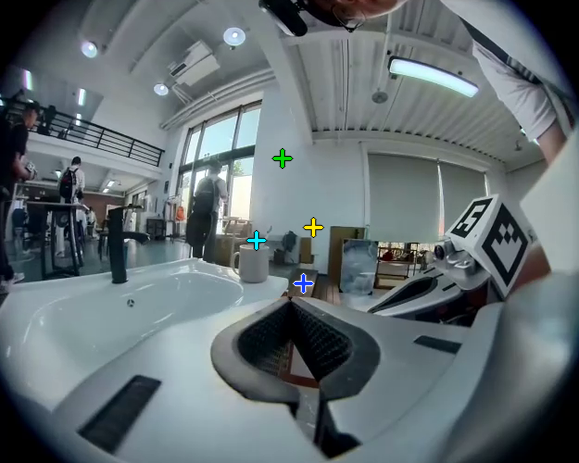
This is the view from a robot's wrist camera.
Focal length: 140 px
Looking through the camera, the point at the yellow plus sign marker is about two hundred eighty-six centimetres away.
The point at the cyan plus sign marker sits three hundred five centimetres from the camera.
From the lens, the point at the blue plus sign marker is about one hundred ninety-seven centimetres away.
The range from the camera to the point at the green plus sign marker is two hundred ninety-nine centimetres.
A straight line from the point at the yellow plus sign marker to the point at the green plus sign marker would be one hundred seventy-two centimetres long.
